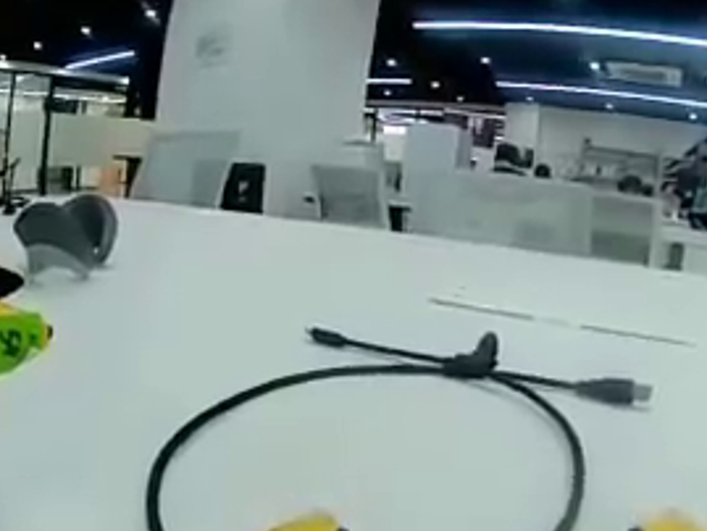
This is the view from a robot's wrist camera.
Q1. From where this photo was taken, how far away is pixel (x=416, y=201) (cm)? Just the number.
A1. 132.9

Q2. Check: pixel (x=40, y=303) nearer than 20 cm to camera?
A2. no

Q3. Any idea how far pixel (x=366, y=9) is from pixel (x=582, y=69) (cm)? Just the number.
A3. 242.3

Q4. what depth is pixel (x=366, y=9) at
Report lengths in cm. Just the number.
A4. 345.4

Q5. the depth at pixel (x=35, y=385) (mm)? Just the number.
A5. 314

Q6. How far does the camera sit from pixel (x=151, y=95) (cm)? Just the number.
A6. 343.2

